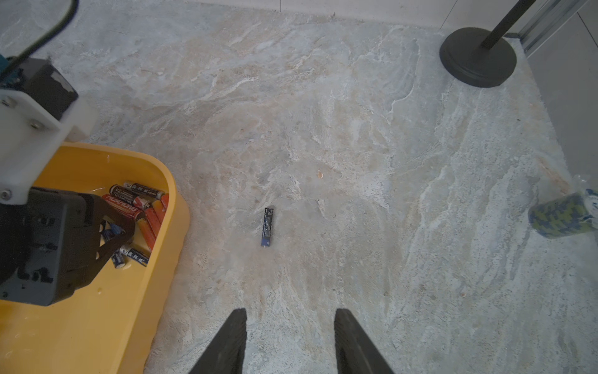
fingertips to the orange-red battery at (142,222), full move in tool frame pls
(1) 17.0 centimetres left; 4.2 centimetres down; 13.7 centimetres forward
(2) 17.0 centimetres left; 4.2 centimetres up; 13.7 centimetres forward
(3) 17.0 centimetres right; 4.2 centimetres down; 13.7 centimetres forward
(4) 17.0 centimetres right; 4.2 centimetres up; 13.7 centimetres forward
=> (1) 17.0 centimetres left; 4.2 centimetres down; 13.7 centimetres forward
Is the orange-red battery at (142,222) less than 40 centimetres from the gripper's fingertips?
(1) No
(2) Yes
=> (2) Yes
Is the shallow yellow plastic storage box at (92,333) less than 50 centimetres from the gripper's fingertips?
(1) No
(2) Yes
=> (2) Yes
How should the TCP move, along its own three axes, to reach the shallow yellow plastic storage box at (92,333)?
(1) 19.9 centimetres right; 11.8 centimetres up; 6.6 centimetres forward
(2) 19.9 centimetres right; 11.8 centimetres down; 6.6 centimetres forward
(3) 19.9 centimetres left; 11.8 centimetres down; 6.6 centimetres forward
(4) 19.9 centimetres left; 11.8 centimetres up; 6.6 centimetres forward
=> (3) 19.9 centimetres left; 11.8 centimetres down; 6.6 centimetres forward
